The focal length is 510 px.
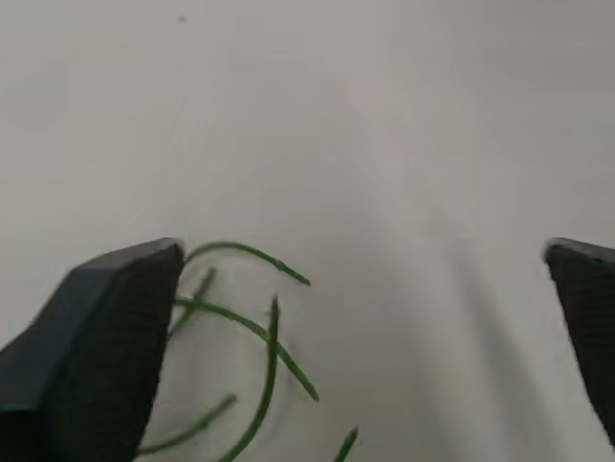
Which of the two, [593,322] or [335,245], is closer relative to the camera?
[593,322]

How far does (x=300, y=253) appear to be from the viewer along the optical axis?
16.5 cm

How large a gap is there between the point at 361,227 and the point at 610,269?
102mm

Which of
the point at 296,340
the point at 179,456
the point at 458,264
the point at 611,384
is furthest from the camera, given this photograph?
the point at 458,264

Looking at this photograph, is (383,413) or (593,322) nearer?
(593,322)

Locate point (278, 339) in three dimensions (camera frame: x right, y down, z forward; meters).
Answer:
(-0.008, 0.031, 0.147)

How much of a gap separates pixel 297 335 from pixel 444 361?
4.6cm

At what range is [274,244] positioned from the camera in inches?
6.45

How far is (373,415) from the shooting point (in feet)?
0.462

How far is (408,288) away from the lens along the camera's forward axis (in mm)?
168

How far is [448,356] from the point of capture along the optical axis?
15.7cm

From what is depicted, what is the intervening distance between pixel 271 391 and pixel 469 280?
0.080 m

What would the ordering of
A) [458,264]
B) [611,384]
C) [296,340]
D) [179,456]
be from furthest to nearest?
[458,264] > [296,340] > [179,456] > [611,384]

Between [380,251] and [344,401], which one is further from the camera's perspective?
[380,251]

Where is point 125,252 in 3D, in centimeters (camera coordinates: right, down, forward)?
(-3.3, 0.4, 9.2)

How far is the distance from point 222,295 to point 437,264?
2.96 inches

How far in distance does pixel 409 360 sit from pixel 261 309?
47 millimetres

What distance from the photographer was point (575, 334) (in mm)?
89

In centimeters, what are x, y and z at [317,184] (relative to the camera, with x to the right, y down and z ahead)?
(0.4, -1.6, 18.3)

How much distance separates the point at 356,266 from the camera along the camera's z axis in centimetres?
16.7

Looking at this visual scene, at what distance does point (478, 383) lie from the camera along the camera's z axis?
15.4 cm

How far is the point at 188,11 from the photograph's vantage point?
0.218 m
